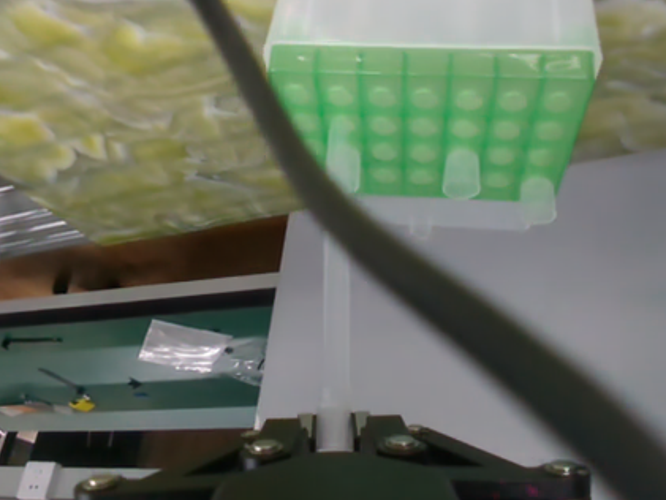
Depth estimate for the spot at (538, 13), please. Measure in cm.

26.6

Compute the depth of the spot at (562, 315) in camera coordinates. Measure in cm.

59.0

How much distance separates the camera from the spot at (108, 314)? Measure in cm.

114.7

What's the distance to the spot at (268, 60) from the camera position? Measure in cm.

27.4

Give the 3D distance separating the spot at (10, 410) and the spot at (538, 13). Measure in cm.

172.2

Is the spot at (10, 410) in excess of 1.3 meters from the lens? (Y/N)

Y

